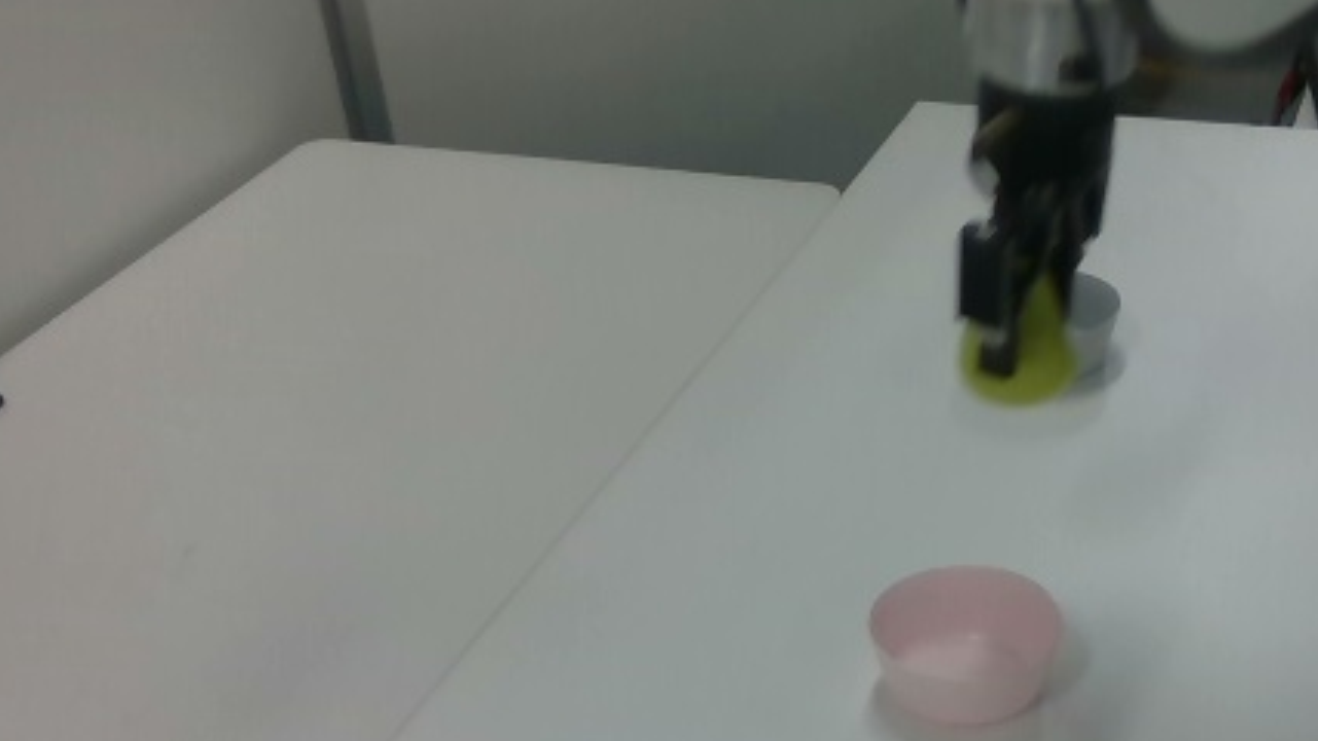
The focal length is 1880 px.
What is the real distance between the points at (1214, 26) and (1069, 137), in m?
0.16
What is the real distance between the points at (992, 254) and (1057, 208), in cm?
5.3
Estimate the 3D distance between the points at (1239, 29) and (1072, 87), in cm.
17.0
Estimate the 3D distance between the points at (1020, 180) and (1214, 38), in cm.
17.9
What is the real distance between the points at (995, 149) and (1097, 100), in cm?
5.9
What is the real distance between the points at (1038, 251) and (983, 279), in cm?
4.0
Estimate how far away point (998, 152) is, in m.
1.00
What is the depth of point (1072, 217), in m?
1.05
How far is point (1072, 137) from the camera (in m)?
0.98
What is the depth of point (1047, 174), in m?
0.99
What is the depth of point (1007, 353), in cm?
106.0
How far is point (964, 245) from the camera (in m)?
1.00
